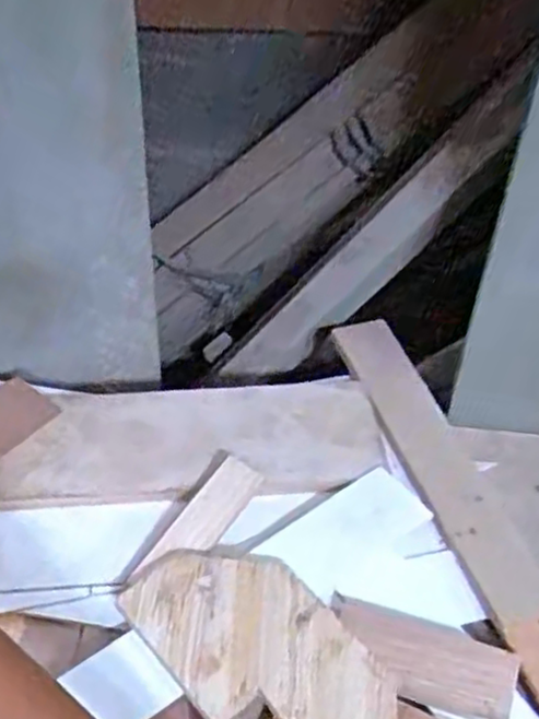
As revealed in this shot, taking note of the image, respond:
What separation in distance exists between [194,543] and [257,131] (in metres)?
0.670

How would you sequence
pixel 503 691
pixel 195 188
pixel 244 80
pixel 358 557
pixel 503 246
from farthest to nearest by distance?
pixel 195 188 > pixel 244 80 > pixel 503 246 > pixel 358 557 > pixel 503 691

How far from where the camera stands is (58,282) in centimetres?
93.5

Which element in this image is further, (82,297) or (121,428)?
(82,297)

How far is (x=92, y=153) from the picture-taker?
835 mm

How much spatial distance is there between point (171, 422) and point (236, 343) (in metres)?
0.336

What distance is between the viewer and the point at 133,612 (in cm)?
59.9

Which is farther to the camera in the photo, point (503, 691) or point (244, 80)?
point (244, 80)

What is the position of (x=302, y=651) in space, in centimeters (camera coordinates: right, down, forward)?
(2.8, 23.2, 58.4)

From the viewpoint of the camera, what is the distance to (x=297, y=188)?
114.0cm

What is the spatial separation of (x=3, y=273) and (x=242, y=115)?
0.397 m

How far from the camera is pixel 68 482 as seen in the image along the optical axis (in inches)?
27.52

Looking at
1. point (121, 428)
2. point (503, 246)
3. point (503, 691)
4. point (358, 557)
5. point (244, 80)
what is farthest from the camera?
point (244, 80)

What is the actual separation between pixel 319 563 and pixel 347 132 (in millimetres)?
598

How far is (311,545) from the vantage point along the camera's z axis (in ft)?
2.223

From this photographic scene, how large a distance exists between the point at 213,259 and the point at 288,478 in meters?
0.550

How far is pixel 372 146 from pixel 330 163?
0.063m

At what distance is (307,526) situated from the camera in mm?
691

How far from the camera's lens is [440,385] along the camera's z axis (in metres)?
0.895

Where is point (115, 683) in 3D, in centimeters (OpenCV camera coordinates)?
(-12.2, 25.7, 56.4)

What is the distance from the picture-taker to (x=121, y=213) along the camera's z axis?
0.861 metres

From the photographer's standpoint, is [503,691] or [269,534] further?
[269,534]

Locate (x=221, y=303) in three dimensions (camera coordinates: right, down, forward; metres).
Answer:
(-0.075, -0.077, 1.184)
